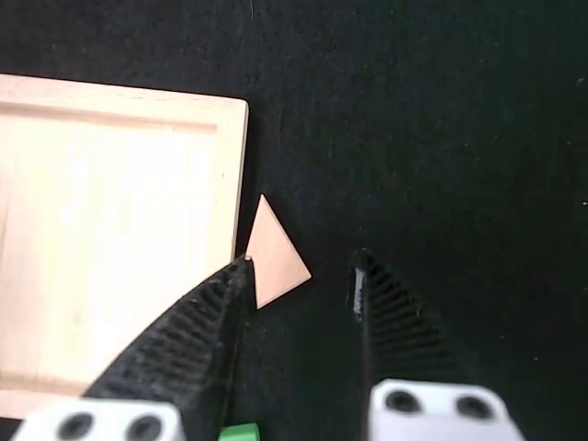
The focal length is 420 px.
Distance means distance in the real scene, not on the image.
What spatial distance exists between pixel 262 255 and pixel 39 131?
99mm

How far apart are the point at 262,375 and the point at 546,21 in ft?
0.577

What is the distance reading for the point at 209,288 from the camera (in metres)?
0.115

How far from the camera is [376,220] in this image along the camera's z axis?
160 millimetres

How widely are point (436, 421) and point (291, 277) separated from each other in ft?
0.284

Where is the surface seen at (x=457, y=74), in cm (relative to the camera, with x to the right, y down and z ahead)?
(6.5, -5.4, 16.2)

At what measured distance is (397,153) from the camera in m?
0.161

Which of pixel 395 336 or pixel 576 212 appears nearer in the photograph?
pixel 395 336

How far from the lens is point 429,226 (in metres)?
0.160

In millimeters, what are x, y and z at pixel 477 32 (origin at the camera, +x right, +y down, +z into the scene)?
(73, -71, 163)

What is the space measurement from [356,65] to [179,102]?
0.070 metres

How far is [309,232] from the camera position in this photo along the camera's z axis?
160 mm

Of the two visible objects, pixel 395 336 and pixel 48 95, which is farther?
pixel 48 95

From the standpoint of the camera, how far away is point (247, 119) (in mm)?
161

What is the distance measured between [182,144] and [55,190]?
5.3 centimetres

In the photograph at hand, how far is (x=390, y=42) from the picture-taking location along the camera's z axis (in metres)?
0.163

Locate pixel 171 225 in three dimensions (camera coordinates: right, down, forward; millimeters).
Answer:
(-45, 4, 161)

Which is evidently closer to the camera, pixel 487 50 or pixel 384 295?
pixel 384 295

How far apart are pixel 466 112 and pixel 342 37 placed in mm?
56

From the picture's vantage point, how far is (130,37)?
6.44 inches

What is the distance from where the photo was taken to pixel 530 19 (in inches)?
6.42
